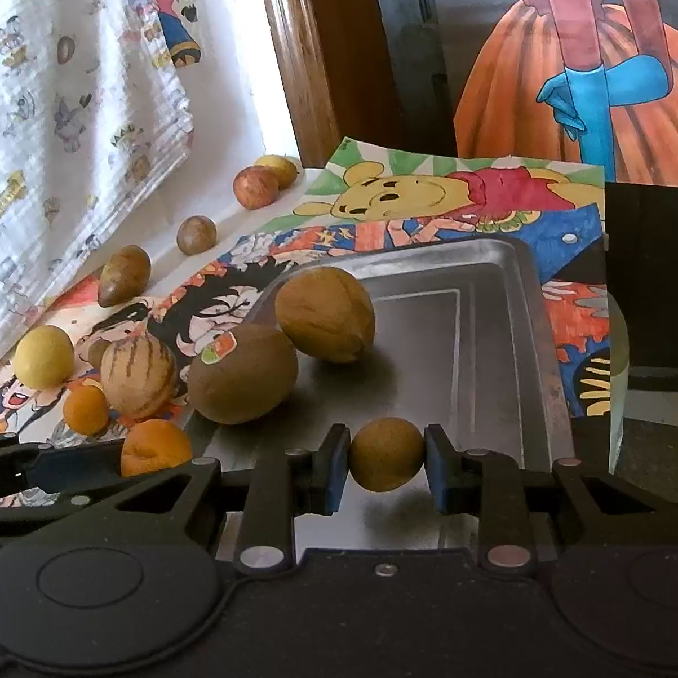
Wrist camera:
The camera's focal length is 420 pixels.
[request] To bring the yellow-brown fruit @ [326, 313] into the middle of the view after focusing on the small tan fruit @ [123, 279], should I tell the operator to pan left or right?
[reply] right
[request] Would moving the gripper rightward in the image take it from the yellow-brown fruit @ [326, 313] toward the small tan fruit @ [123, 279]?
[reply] no
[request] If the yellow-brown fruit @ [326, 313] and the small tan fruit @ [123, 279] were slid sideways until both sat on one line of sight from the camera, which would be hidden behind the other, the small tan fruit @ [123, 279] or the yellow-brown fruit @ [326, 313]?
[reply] the small tan fruit
